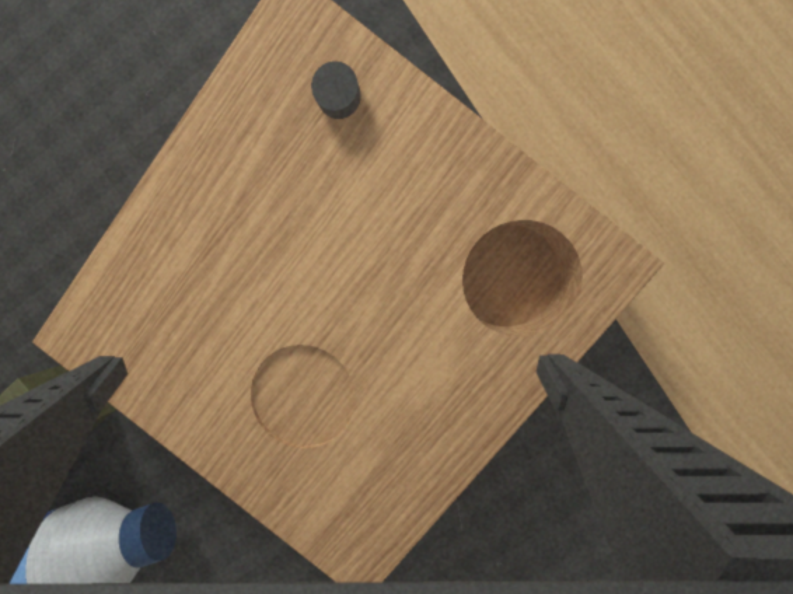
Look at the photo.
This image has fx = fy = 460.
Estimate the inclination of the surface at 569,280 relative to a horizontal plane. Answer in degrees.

90

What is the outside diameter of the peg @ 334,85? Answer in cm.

1.9

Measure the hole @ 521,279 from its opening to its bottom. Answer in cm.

3.0

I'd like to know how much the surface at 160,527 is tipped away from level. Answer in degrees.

90

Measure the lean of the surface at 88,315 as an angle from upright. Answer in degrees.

90

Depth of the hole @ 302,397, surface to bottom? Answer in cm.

0.3

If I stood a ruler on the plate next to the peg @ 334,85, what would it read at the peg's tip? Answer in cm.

1.2

